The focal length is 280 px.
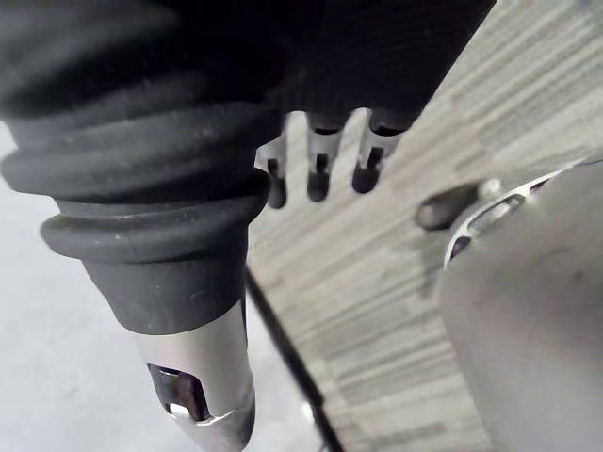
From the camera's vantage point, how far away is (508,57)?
46.7 centimetres

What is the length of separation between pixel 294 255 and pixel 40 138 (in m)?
0.676

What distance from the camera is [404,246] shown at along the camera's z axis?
22.75 inches

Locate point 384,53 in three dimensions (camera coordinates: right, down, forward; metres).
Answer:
(0.023, -0.046, 0.071)

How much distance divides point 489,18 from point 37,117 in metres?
0.670

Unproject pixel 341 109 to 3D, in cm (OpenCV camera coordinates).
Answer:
(1.6, -4.2, 9.4)

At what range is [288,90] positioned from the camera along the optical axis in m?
0.077

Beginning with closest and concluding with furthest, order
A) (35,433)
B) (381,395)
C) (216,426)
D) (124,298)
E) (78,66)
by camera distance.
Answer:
1. (78,66)
2. (124,298)
3. (216,426)
4. (35,433)
5. (381,395)

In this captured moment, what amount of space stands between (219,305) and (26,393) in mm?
435

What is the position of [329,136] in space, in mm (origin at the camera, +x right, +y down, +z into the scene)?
(18, -50, 141)

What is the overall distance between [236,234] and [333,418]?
76.3cm

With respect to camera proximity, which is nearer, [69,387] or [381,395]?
[69,387]

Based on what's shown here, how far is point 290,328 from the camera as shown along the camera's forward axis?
73.7 cm

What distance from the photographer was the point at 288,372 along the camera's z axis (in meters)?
0.653

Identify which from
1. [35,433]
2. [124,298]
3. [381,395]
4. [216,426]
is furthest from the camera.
[381,395]

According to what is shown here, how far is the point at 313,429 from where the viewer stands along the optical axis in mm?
616

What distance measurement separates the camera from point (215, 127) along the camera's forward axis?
5.2cm

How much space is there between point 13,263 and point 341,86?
0.514 meters

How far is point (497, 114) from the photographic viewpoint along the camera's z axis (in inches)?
18.99

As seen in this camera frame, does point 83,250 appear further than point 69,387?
No

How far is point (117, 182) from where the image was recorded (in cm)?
4.8

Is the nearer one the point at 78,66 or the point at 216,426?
the point at 78,66

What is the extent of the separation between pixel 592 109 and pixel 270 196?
56.2 cm
